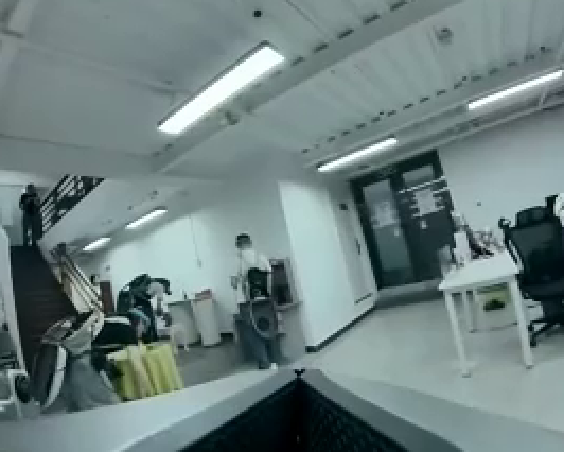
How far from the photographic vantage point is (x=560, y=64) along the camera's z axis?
2.798 m

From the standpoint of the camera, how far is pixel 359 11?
2088 millimetres

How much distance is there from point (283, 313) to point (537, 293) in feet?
9.702

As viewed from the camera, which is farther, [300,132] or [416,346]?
[300,132]

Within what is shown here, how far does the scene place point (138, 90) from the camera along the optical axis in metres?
2.520

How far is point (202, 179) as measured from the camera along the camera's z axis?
14.437ft

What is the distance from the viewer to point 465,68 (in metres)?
3.171

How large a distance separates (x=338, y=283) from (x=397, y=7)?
378.6 cm

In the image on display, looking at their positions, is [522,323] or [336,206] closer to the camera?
[522,323]

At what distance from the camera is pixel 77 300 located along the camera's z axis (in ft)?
18.952

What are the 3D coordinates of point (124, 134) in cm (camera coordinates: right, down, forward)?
(-169.0, -95.8, 318.0)

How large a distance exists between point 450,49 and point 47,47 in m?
3.447

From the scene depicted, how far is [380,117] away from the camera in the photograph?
164.24 inches

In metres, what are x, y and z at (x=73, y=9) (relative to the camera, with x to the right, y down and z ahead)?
(-1.285, -1.288, 1.536)

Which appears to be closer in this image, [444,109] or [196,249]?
[444,109]

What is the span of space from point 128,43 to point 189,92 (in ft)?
2.498

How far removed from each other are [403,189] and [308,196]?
6.294 feet

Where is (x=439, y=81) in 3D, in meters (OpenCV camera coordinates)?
(1.894, -1.747, 3.393)

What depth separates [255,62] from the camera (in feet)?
6.157

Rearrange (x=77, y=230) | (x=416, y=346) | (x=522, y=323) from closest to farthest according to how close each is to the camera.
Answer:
(x=522, y=323), (x=416, y=346), (x=77, y=230)

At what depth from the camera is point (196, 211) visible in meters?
5.150

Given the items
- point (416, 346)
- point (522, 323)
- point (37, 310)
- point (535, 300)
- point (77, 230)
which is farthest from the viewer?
point (77, 230)

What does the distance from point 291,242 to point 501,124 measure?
13.122ft
